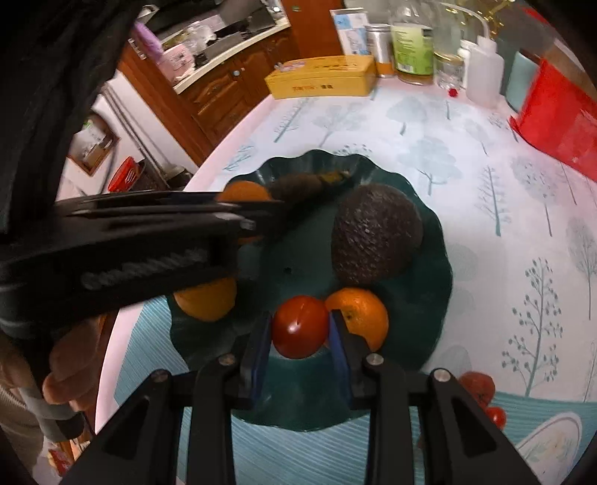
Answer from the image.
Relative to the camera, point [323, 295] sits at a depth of 170mm.
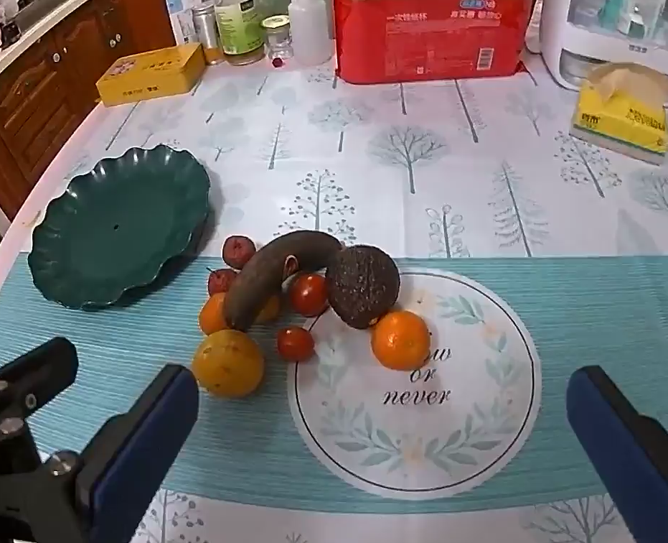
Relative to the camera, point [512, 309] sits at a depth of 360mm.
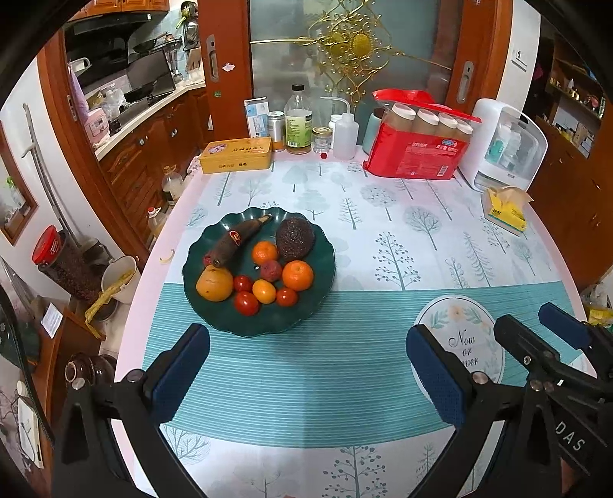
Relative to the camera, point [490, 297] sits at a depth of 347mm.
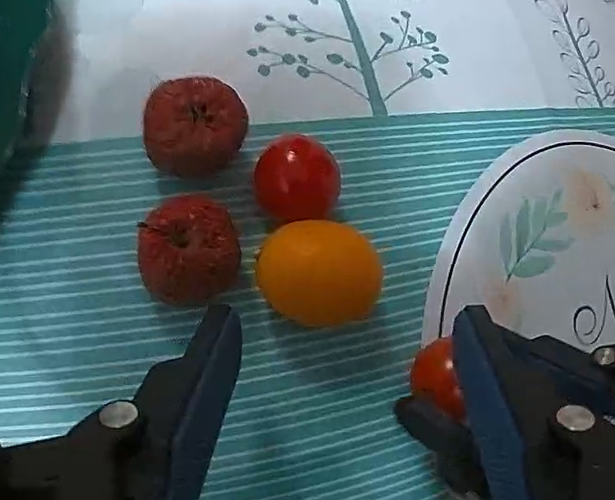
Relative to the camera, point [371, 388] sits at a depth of 163mm.
